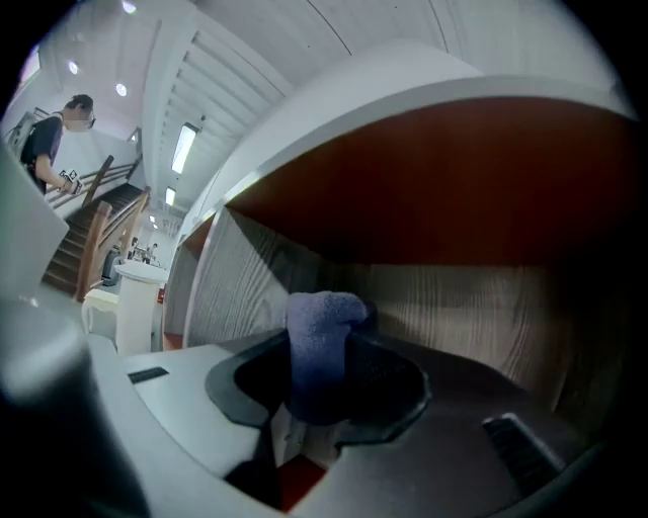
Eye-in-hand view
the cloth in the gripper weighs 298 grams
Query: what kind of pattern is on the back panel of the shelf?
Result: wood grain
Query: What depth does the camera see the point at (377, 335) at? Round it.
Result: 3in or so.
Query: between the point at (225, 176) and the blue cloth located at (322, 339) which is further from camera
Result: Probably the point at (225, 176).
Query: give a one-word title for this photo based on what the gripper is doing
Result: grasping
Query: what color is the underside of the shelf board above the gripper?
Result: reddish brown
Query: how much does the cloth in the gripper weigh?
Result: 298 grams
